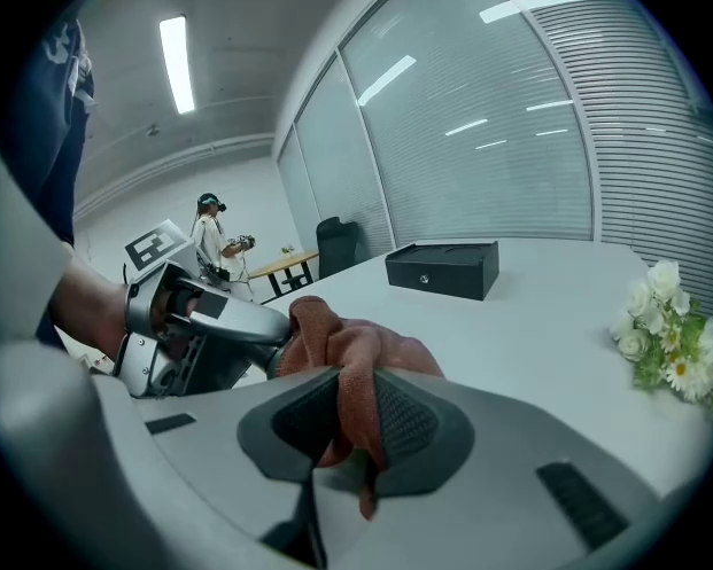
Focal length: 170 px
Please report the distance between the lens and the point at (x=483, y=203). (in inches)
approximately 25.3 inches
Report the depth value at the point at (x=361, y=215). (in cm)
approximately 138.1 centimeters
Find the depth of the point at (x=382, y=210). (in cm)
approximately 117.7 centimeters
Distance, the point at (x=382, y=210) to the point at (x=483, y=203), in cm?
approximately 68.2 centimeters
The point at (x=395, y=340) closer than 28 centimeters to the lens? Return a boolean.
true
